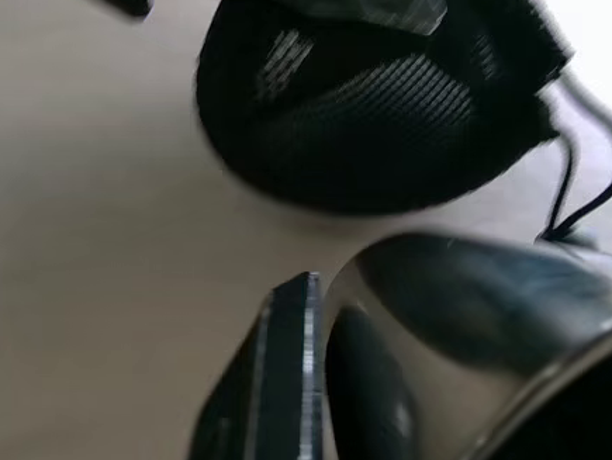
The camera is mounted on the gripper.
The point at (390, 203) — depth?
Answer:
Roughly 152 millimetres.
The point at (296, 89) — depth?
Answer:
Roughly 140 millimetres.
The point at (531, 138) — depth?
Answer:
Roughly 148 millimetres.
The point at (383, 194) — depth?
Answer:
Roughly 151 millimetres.
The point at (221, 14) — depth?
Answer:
Roughly 129 millimetres.
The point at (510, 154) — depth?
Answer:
Roughly 150 millimetres.
